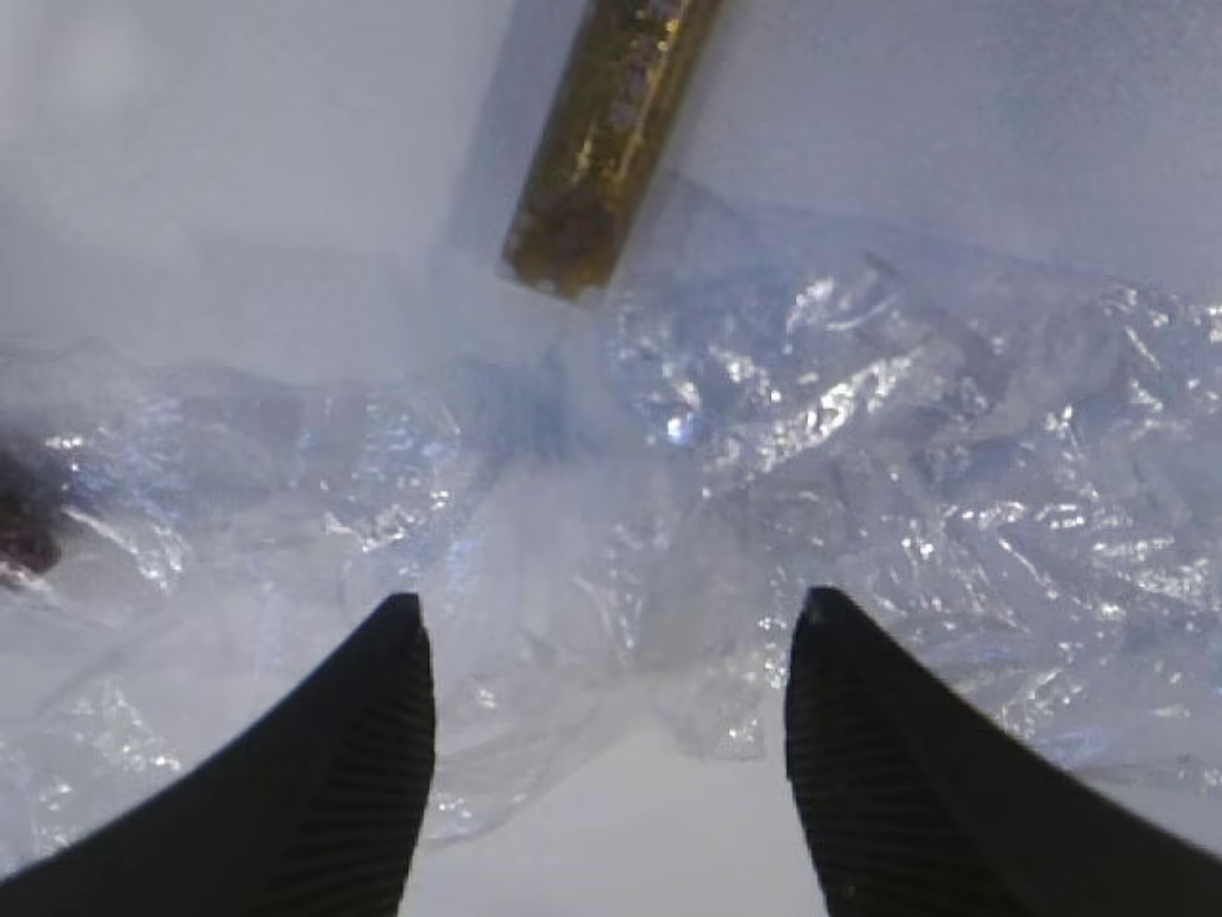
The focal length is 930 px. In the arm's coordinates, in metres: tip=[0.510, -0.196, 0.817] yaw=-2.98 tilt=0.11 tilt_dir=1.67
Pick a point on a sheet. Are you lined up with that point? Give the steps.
Sheet: at (764, 478)
Spot straight below the gripper: (604, 506)
Error right in the picture ≈ 0.024 m
Error up in the picture ≈ 0.004 m
Picture right, in the arm's axes = (cos(yaw), sin(yaw)) = (cos(-2.98), sin(-2.98)) = (-0.987, -0.161)
Picture up, in the arm's axes = (-sin(yaw), cos(yaw)) = (0.161, -0.987)
Move = error right × picture right + error up × picture up = 0.024 × (-0.987, -0.161) + 0.004 × (0.161, -0.987) = (-0.023, -0.008) m
New position = tip + move = (0.510, -0.196) + (-0.023, -0.008) = (0.487, -0.204) m
Length of the move = √((-0.023)² + (-0.008)²) = 0.024 m
Lined up (within 0.02 m)? 0.024 ≥ 0.02, so no
